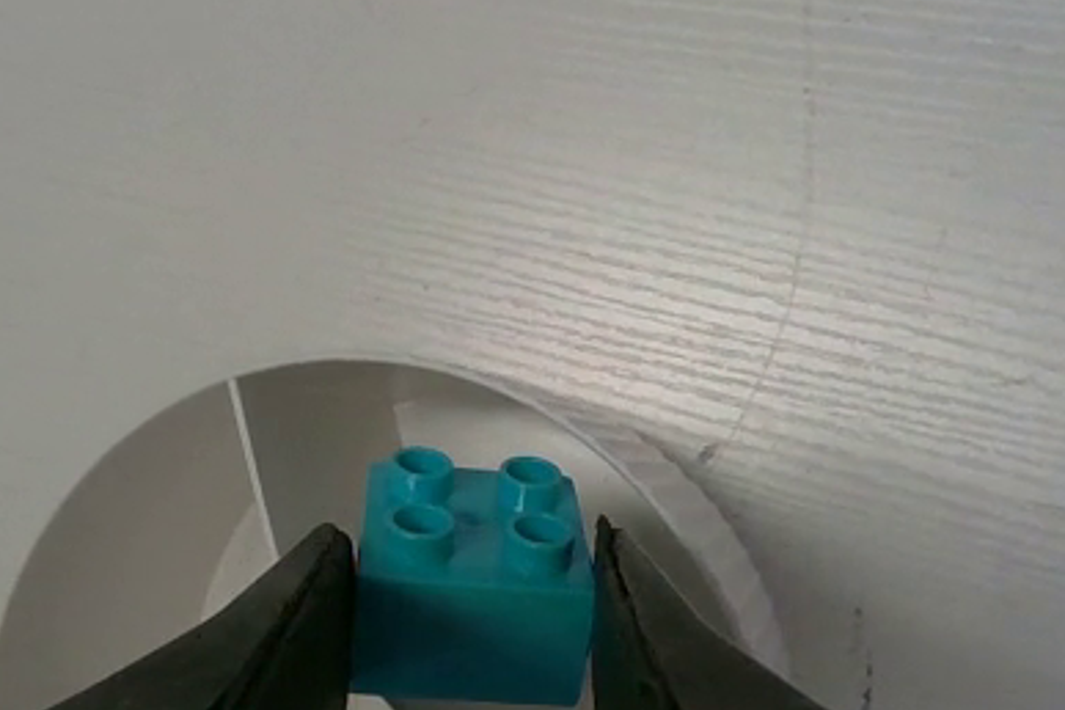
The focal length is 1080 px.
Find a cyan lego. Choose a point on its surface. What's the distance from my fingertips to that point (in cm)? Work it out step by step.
Where the fingertips would meet: at (475, 554), depth ≈ 14.9 cm
Cyan lego: at (474, 576), depth ≈ 13.9 cm
Ahead = object depth - fingertip depth = 13.9 - 14.9 = -1.0 cm
Right of the fingertips ≈ 0.0 cm
Down from the fingertips ≈ 0.2 cm
Straight-line distance = √(ahead² + right² + down²) = √((-1.0)² + 0.0² + 0.2²) = 1.0 cm
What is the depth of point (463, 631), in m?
0.140
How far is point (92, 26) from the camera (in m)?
0.311
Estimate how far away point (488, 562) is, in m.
0.142
